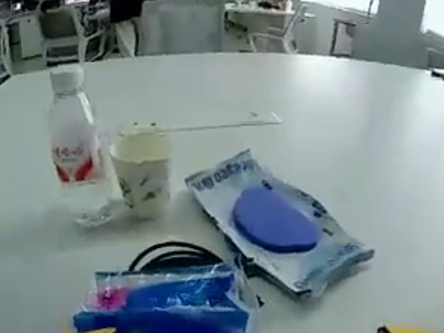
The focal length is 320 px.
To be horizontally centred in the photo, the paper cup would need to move right.
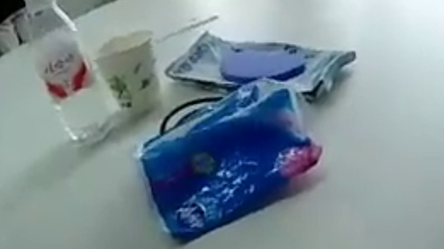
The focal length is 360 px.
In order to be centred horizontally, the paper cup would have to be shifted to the right.
